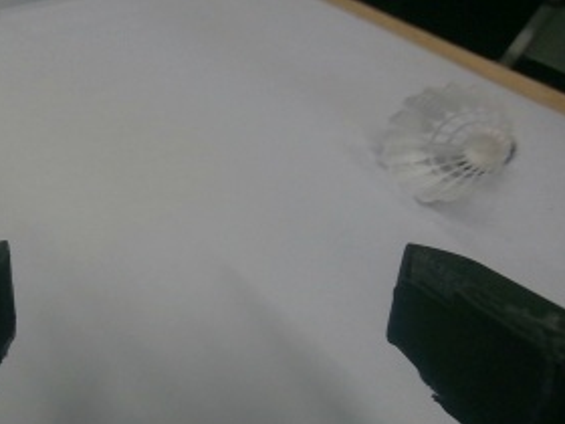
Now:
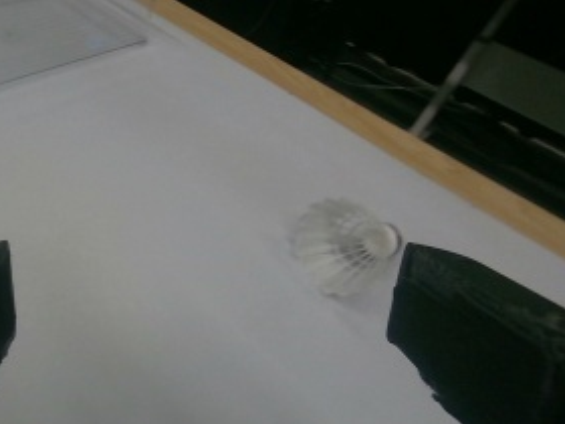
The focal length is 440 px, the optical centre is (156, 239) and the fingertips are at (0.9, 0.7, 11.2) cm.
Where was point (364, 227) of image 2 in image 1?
[467, 132]
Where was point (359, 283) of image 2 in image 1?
[462, 192]
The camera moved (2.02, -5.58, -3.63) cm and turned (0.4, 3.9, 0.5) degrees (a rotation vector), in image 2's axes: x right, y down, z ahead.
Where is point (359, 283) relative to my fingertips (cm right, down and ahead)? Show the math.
Match in image 1: (462, 192)
Lens distortion: small
Without the rotation = (462, 192) rotated by (-0.4, -3.9, -0.5) degrees = (419, 195)
Shift in y = 195 − 283 = -88 px
Pixels from centre = 195 − 239 = -44 px
Depth = (focal length × move down − pixels from centre × move ahead) ÷ shift = (440 × (-5.58) − (-44) × (-3.63)) ÷ (-88) = (-2455.2 − 159.72) ÷ (-88) = -2614.92 ÷ (-88) = 29.7 cm
Right of the camera = (x − centre x) × depth ÷ focal length = (359 − 156) × 29.7 ÷ 440 = 13.7 cm
Down from the camera = (y − centre y) × depth ÷ focal length = (283 − 239) × 29.7 ÷ 440 = 3.0 cm
Offset = (right, down, depth) − fingertips = (13.7, 3.0, 29.7) − (0.9, 0.7, 11.2) = (12.8, 2.3, 18.5) cm
Between the fingers? no
